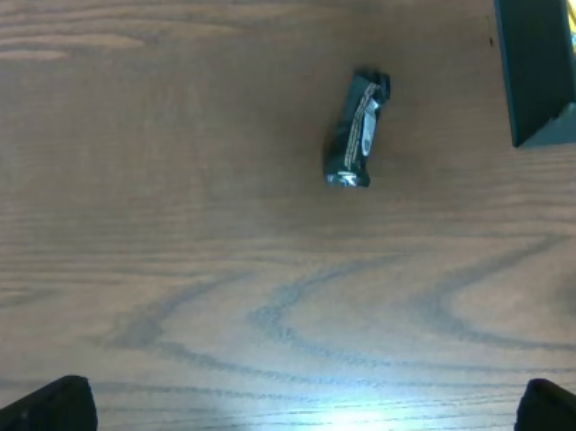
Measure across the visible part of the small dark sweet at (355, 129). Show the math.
Actual size ≈ 8.1 cm
Opposite edges: (343, 186), (369, 71)
Apparent size = √((369 − 343)² + (186 − 71)²) = 118 px
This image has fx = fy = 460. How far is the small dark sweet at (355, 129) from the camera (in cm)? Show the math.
Depth = focal length × actual size ÷ apparent size = 460 × 8.1 ÷ 118 = 31.6 cm
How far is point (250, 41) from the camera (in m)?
0.342
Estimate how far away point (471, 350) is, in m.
0.307
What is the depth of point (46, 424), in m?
0.079
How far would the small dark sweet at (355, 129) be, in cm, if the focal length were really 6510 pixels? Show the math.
Depth = focal length × actual size ÷ apparent size = 6510 × 8.1 ÷ 118 = 446.9 cm
